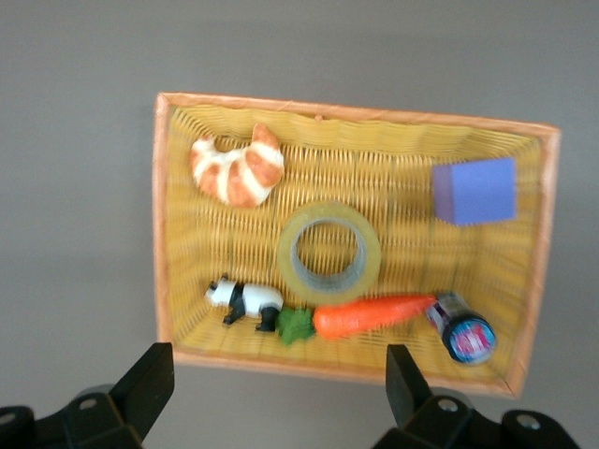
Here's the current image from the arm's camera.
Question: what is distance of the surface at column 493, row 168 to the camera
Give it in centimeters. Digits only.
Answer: 34.8

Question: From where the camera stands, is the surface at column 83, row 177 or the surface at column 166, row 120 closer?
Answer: surface at column 166, row 120

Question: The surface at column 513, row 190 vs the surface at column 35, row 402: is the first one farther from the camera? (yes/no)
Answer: no

